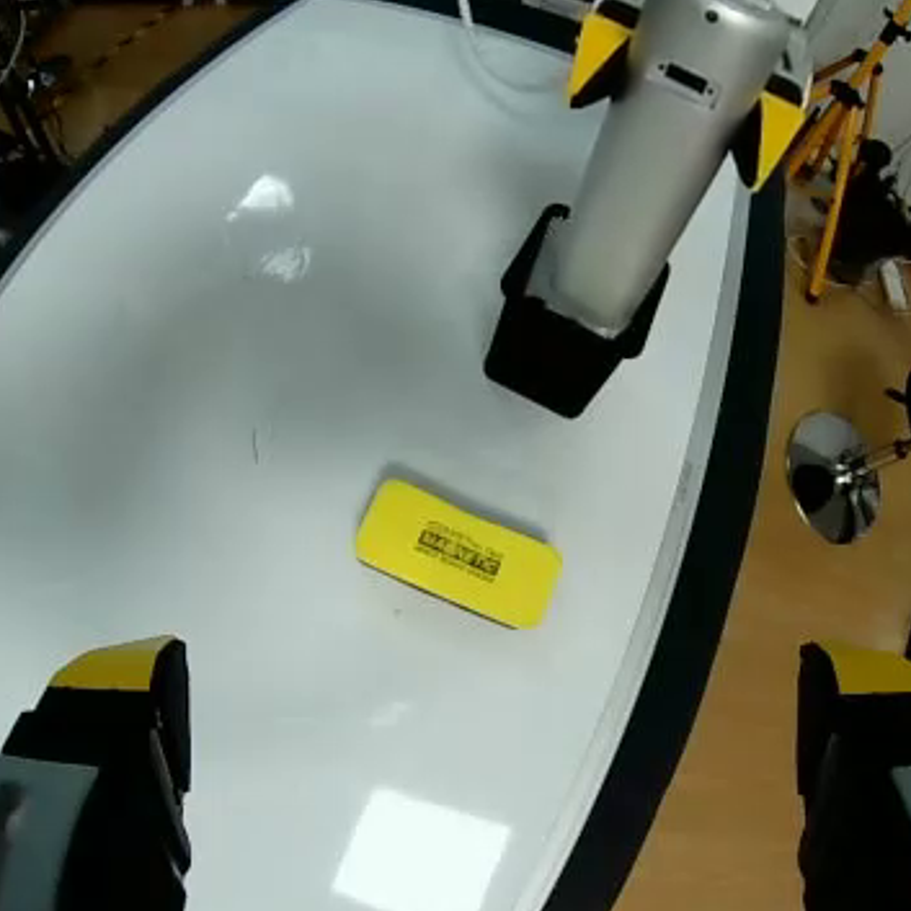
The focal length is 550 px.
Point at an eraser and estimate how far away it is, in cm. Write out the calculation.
Position in the image: (458, 548)
Opposite edges: (366, 512), (551, 596)
Apparent span = √((551 − 366)² + (596 − 512)²) = 203 px
Actual span ≈ 11.0 cm
Depth = focal length × actual span / apparent span = 550 × 11.0 / 203 = 29.8 cm
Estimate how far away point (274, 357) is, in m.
0.338
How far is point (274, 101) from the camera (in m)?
0.432
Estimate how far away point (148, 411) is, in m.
0.309
